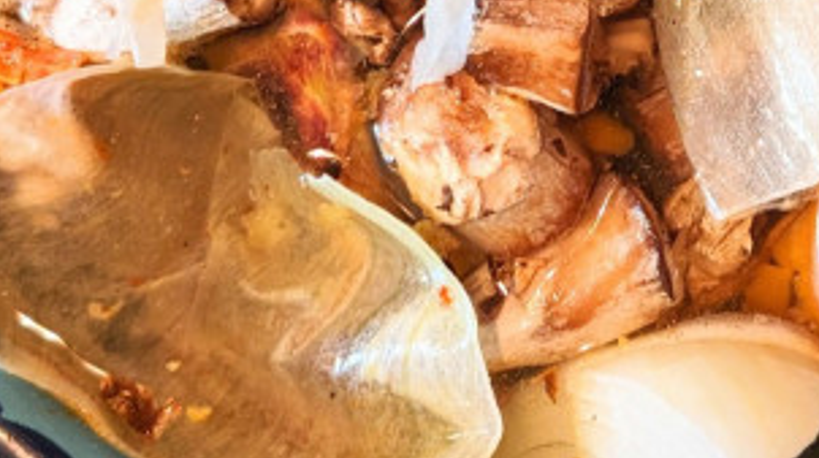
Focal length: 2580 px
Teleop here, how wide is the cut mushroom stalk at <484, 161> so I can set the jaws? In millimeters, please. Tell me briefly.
24 mm or so.

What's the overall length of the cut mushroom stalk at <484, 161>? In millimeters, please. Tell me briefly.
36 mm or so.

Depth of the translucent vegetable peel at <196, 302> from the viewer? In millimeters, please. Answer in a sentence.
It's 423 mm away.

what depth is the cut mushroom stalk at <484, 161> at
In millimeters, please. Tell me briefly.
Maybe 414 mm.

